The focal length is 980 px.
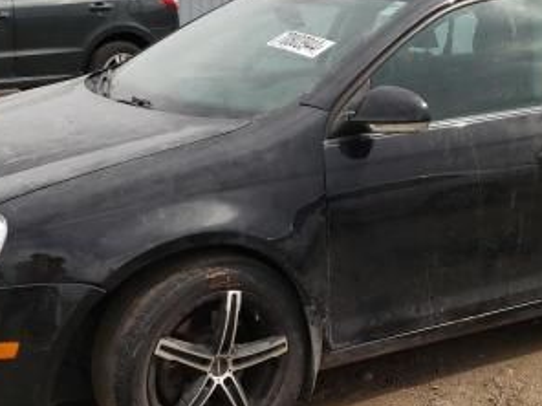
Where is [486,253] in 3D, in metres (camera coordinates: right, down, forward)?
(0.81, 0.19, 3.69)

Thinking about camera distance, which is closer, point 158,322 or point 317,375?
point 158,322

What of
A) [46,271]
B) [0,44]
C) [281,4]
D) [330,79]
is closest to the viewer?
[46,271]

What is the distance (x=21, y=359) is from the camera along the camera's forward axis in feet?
9.69

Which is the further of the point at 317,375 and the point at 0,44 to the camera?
the point at 0,44

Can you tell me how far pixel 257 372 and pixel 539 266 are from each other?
1.27 metres

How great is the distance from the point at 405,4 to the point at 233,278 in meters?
1.30

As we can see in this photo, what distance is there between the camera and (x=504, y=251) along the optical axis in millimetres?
3739

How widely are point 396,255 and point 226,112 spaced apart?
2.61 feet

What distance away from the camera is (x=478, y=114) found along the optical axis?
145 inches

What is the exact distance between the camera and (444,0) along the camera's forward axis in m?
3.71

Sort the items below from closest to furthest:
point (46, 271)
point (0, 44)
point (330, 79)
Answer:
point (46, 271) → point (330, 79) → point (0, 44)

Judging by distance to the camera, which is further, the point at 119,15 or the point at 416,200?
the point at 119,15

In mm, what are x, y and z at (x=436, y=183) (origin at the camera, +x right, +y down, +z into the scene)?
(597, -70, 3514)

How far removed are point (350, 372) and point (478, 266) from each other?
0.76 m

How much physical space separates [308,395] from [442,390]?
0.65 meters

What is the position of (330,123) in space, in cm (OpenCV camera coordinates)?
(20, -27, 335)

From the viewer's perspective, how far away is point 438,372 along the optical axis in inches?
160

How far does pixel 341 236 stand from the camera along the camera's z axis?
3346mm

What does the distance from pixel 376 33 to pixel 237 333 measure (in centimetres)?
120

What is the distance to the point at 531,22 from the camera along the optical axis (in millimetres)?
3926

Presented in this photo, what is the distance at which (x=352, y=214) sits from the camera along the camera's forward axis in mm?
3355

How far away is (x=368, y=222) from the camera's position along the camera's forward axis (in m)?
3.39
